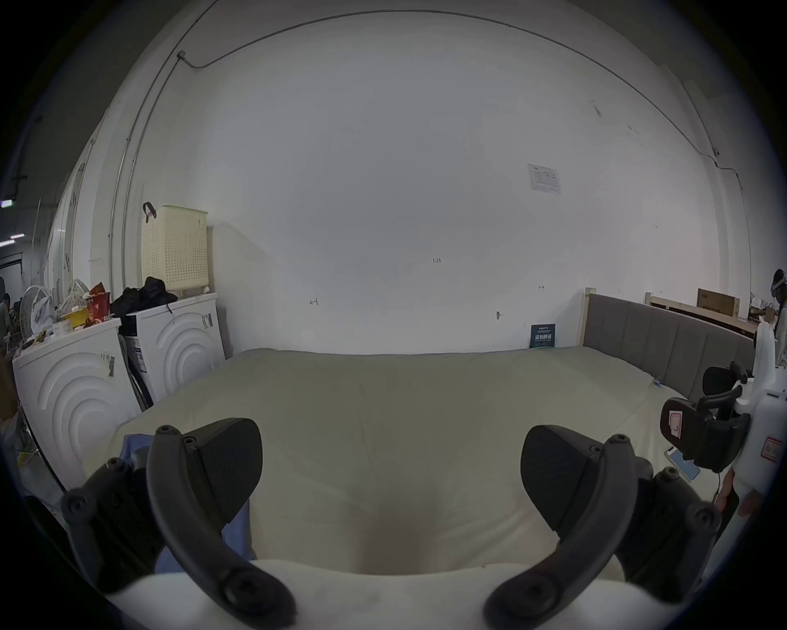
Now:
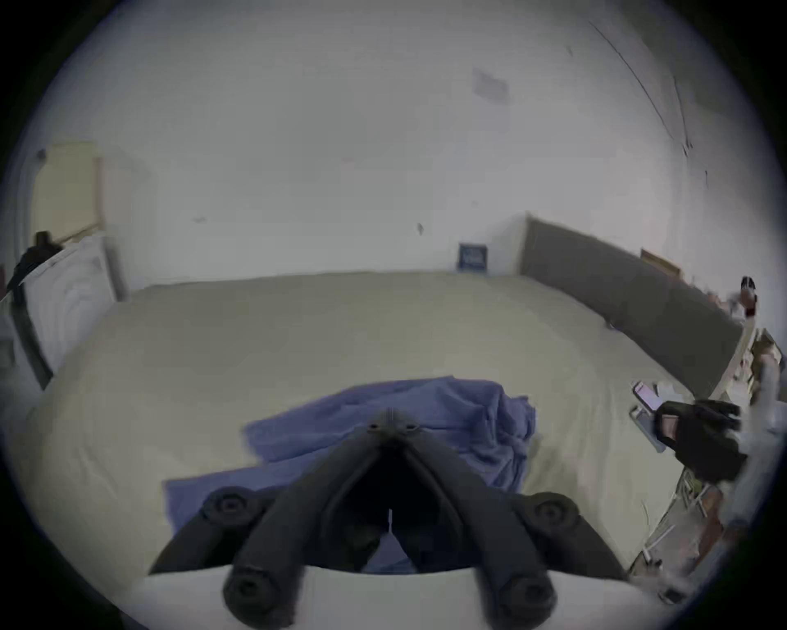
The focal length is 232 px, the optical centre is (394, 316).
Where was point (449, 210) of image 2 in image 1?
[519, 296]
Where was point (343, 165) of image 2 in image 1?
[432, 264]
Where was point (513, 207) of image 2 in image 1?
[573, 284]
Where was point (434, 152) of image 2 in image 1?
[503, 247]
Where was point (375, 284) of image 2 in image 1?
[462, 365]
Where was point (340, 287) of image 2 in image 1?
[433, 367]
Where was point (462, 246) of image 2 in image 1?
[534, 327]
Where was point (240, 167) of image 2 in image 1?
[346, 262]
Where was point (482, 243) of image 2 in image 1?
[550, 323]
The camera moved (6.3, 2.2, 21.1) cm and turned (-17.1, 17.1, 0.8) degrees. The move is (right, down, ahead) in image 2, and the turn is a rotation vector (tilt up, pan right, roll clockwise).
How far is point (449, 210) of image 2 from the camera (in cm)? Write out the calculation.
Match in image 1: (519, 296)
Lens distortion: too large to triangulate
Depth by eye ≈ 97.7 cm
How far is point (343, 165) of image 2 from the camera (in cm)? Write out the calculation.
Match in image 1: (432, 264)
Lens distortion: too large to triangulate
Depth by eye ≈ 78.4 cm
